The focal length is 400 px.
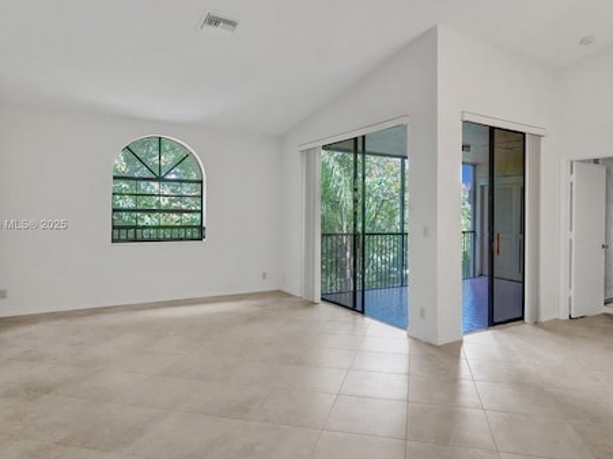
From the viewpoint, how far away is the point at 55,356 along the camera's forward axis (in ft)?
11.8

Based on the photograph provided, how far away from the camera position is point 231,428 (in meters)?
2.33

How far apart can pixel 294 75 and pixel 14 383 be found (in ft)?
12.3

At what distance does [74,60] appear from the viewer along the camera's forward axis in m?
3.94

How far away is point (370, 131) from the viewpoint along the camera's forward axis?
4614 millimetres

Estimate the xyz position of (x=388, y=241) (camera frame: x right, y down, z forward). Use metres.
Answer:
(1.35, 0.19, 6.50)

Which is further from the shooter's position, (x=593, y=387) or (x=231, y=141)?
(x=231, y=141)

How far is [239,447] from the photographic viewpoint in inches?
84.0

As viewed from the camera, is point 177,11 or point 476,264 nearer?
point 177,11

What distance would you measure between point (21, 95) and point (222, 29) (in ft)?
8.83

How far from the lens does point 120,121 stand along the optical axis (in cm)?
548

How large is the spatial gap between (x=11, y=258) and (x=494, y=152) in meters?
5.74

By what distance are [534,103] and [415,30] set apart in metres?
1.82

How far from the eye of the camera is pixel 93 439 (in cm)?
224

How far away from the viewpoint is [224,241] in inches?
243

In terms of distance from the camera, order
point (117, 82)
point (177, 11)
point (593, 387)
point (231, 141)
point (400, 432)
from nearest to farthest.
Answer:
point (400, 432) < point (593, 387) < point (177, 11) < point (117, 82) < point (231, 141)

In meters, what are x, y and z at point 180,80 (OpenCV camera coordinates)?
(-1.36, -1.62, 4.44)

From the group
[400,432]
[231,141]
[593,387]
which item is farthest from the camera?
[231,141]

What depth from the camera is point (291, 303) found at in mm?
5663

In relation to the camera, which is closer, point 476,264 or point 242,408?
point 242,408

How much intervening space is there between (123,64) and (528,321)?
5.20 metres

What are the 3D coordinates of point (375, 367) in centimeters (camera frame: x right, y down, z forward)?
(57, 112, 325)

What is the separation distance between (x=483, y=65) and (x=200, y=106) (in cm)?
335
